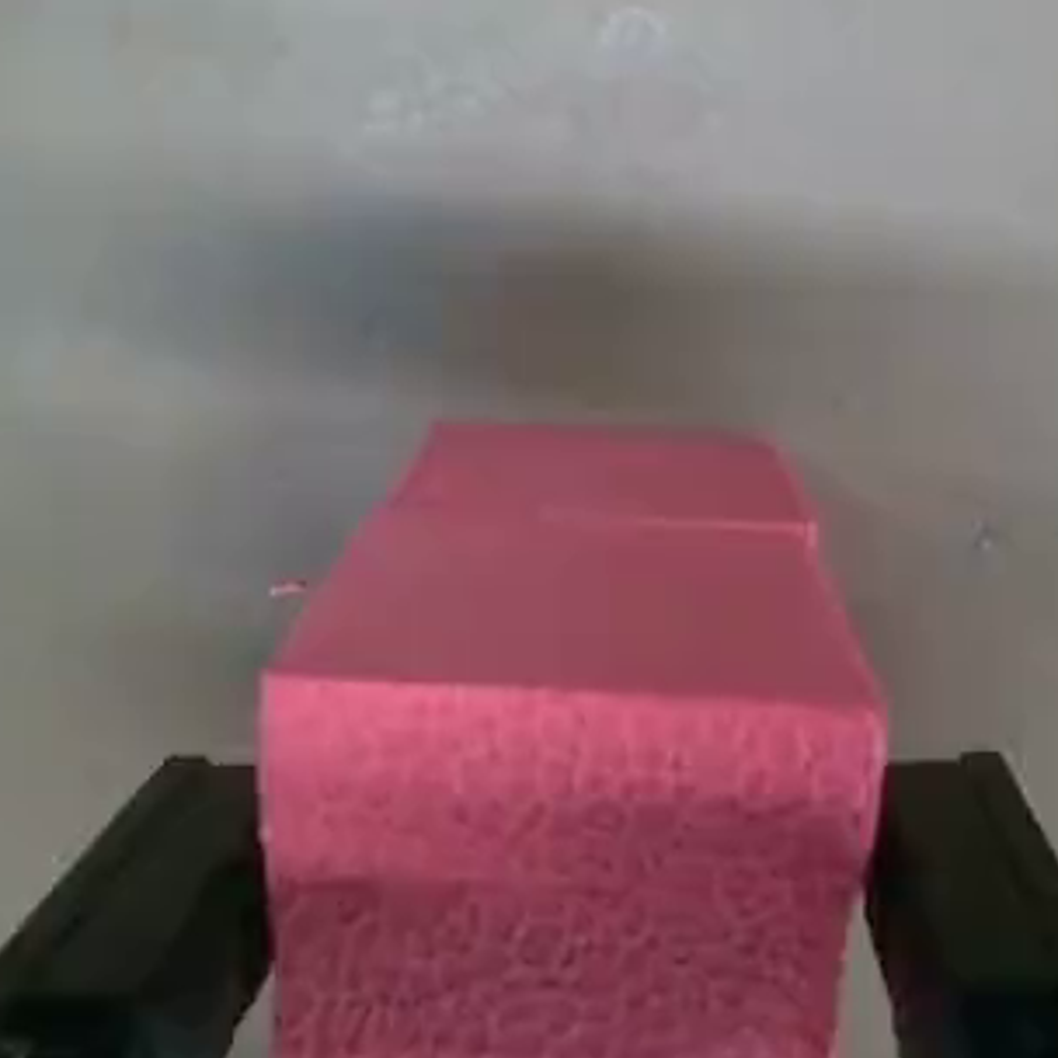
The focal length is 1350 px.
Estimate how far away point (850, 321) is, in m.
0.246
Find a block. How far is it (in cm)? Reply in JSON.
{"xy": [575, 746], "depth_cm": 11.6}
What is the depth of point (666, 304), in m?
0.244
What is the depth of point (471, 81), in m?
0.236
